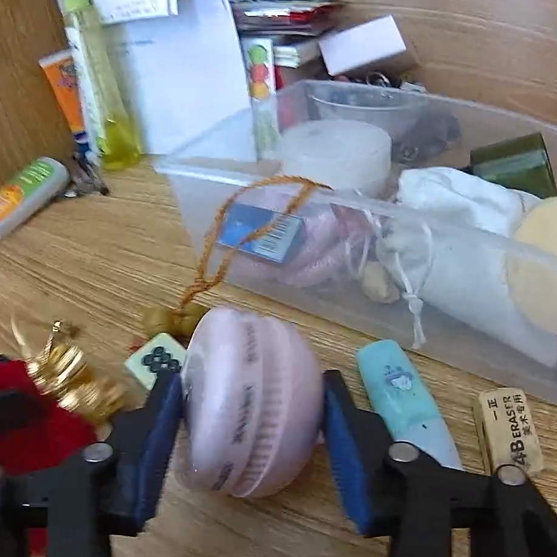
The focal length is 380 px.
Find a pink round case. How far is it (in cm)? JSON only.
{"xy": [251, 414], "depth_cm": 9.6}
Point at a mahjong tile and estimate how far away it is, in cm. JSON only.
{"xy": [155, 357], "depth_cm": 16.1}
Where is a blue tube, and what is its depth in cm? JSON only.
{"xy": [403, 402], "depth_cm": 13.0}
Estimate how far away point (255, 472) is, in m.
0.099
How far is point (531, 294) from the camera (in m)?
0.100
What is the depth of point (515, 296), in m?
0.105
